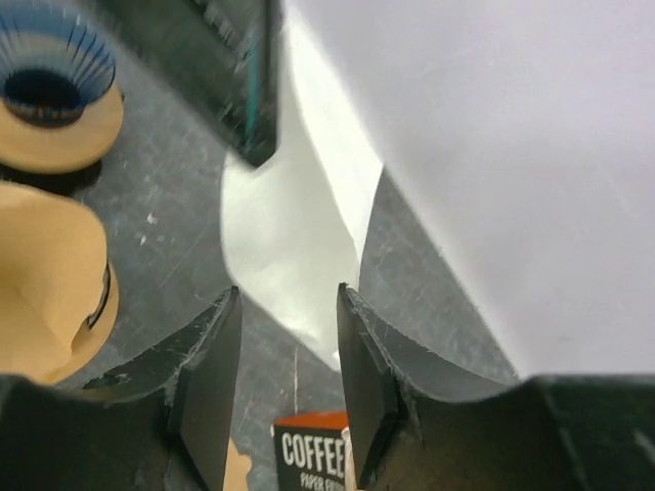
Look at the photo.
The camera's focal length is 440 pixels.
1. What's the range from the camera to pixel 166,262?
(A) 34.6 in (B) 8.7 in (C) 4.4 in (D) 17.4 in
(D)
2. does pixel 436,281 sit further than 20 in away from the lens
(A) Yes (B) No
(A)
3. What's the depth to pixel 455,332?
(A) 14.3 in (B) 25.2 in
(B)
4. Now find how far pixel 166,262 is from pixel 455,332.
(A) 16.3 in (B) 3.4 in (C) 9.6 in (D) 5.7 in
(A)
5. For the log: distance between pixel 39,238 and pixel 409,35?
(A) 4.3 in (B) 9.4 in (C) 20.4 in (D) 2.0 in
(C)
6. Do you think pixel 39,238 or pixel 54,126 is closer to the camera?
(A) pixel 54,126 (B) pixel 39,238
(B)
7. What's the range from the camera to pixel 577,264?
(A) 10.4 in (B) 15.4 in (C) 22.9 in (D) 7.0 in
(C)
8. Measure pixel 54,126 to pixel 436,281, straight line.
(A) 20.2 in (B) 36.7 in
(A)
